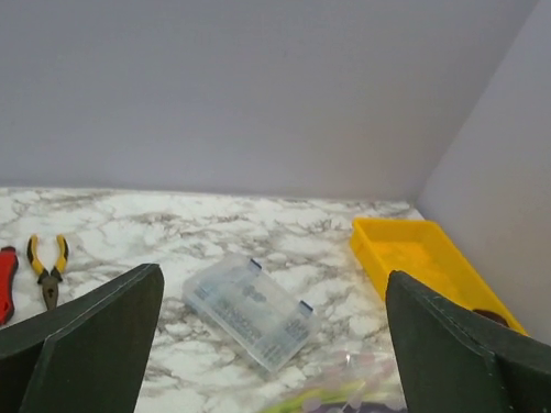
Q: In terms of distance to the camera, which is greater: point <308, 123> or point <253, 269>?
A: Point <308, 123>.
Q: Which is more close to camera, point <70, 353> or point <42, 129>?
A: Point <70, 353>.
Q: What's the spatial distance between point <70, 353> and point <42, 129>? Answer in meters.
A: 0.765 m.
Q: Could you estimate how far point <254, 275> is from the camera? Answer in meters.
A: 0.760 m.
